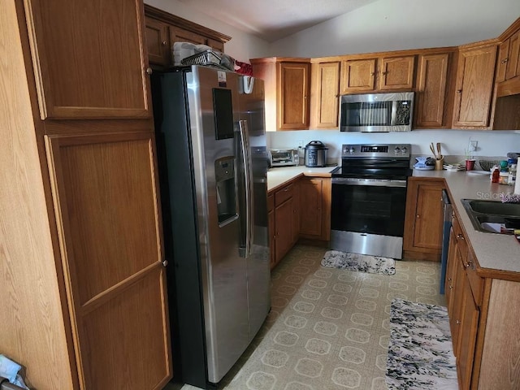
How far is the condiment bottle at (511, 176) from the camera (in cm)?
288.1
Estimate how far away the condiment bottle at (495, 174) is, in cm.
301.4
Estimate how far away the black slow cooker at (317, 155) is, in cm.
411.7
